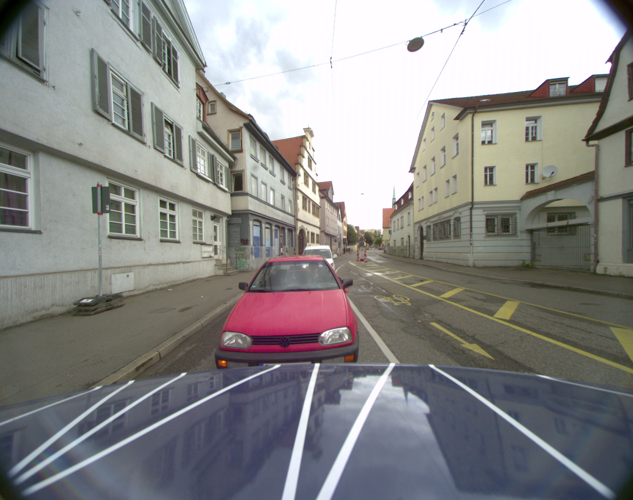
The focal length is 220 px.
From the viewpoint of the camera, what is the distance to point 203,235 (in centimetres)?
1122

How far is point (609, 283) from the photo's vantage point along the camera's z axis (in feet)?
29.4

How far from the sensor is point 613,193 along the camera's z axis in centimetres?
995

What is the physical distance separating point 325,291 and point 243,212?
1149cm

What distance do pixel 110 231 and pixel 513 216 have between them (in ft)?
70.4

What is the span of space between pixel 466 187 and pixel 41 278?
2042cm

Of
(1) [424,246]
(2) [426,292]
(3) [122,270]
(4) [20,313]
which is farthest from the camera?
(1) [424,246]

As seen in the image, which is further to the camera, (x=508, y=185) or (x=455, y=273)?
(x=508, y=185)

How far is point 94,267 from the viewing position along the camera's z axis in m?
5.13

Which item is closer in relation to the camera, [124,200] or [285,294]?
[285,294]

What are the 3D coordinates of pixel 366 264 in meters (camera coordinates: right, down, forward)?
(4.78, 1.15, 21.63)

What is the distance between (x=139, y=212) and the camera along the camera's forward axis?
7267 millimetres

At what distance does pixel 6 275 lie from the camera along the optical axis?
163 inches

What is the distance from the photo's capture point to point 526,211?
14.7 metres

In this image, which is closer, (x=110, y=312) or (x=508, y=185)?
(x=110, y=312)

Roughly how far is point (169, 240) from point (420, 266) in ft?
58.7

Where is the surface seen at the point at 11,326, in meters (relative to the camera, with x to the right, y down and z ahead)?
(-5.65, 1.37, 4.10)

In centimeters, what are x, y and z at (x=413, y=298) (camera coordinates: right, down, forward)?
(304, 146, 706)

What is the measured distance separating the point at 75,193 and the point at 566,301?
13.7m

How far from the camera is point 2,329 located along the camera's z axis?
13.1 ft

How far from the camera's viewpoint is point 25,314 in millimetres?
4301

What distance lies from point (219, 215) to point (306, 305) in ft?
37.7

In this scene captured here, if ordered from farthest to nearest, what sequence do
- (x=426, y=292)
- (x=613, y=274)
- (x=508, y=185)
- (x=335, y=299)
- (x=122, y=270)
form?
(x=508, y=185)
(x=613, y=274)
(x=426, y=292)
(x=122, y=270)
(x=335, y=299)
